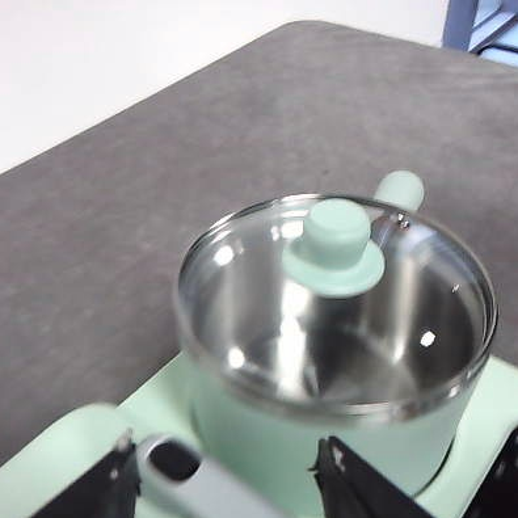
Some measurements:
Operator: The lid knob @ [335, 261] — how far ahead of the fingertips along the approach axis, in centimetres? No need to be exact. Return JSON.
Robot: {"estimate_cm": 16}
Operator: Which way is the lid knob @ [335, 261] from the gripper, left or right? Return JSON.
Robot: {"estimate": "right"}
